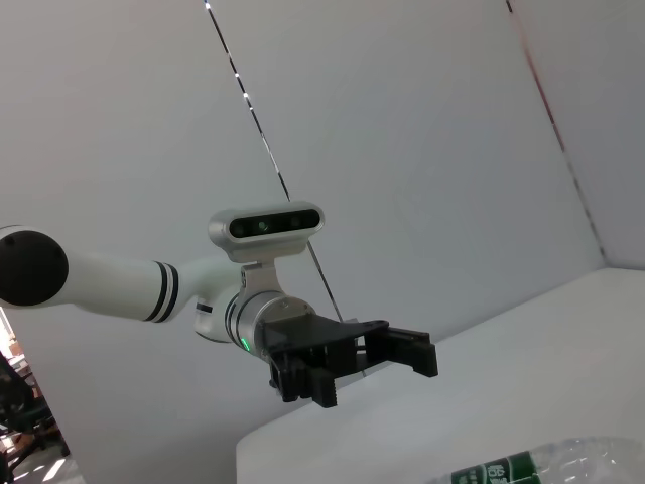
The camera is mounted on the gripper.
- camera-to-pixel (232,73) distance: 0.839 m.
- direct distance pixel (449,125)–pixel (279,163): 0.253 m.
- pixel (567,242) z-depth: 0.924 m.
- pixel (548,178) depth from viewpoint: 0.911 m.
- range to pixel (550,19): 0.817 m.
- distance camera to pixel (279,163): 0.861 m.
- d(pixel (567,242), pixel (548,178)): 0.101 m.
